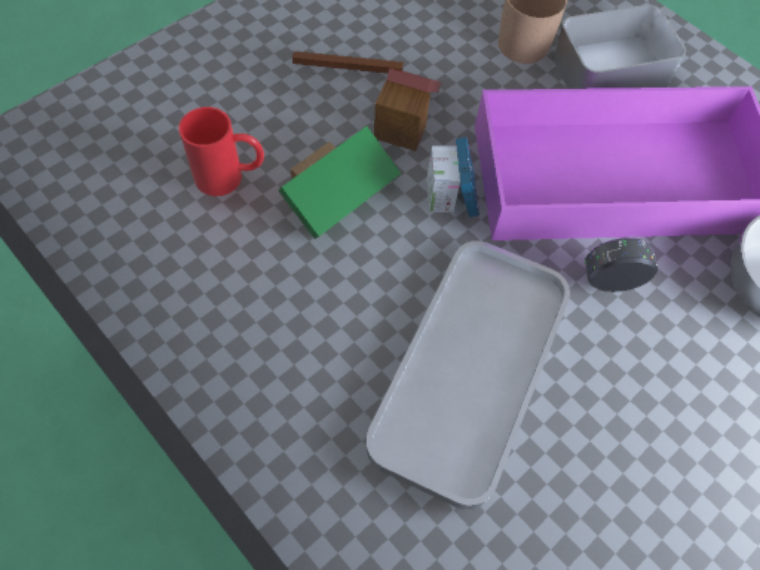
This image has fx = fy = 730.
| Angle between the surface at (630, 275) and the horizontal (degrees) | 90 |
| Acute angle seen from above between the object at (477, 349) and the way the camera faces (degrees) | 21 |
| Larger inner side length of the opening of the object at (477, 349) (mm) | 314 |
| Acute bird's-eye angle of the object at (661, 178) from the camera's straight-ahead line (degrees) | 83 |
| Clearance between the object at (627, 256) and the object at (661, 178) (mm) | 50 |
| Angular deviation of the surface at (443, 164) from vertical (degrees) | 90 |
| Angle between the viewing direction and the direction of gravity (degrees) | 29 |
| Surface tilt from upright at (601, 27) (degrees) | 0 |
